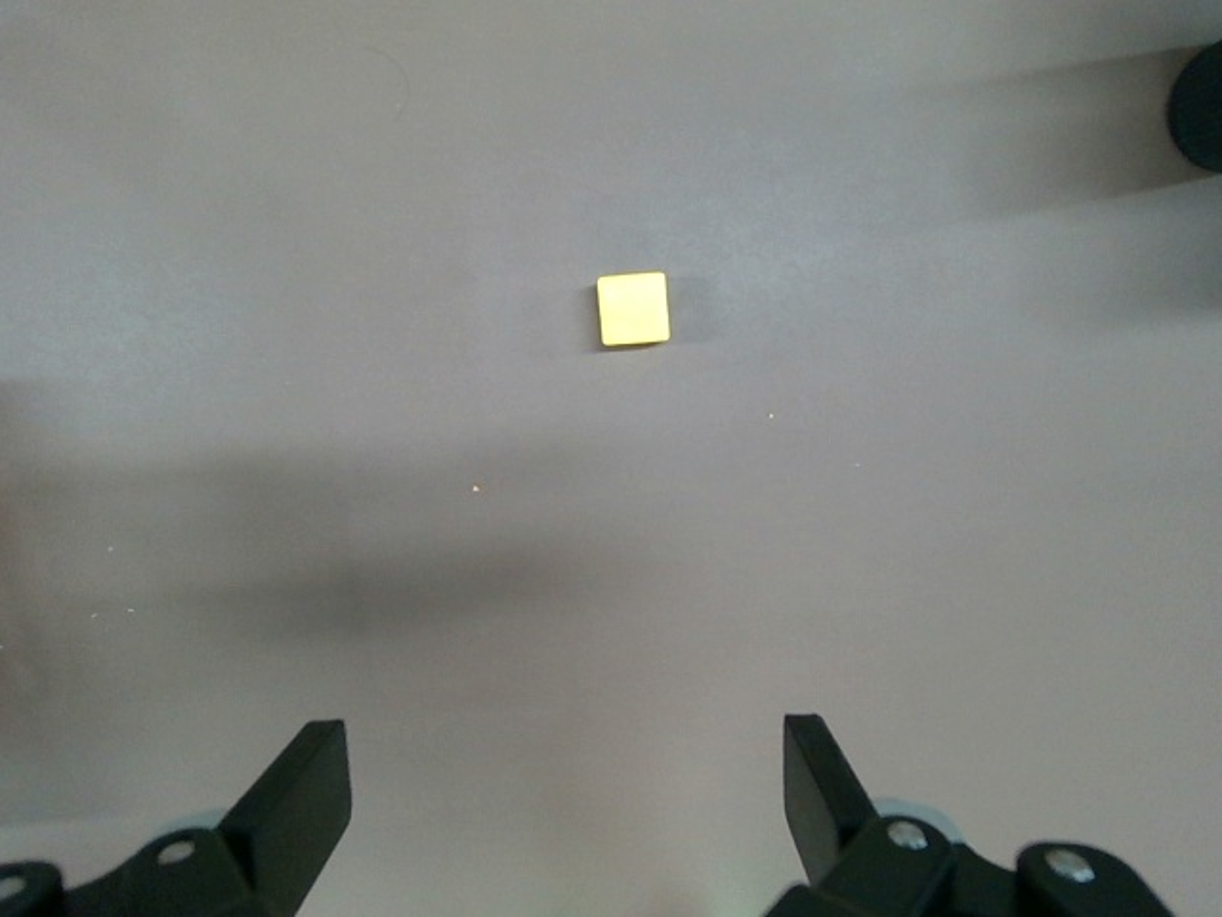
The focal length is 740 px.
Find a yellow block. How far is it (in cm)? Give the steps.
Pixel: (634, 314)
Endpoints: (630, 273), (636, 342)
Size in pixels = sqrt((636 - 630)^2 + (342 - 273)^2) = 69 px
True size ≈ 5.0 cm
Distance = focal length * true size / size in pixels = 740 * 5.0 / 69 = 53.6 cm
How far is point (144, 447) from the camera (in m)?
0.60
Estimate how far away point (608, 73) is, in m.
0.56
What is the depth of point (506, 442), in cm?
60.1
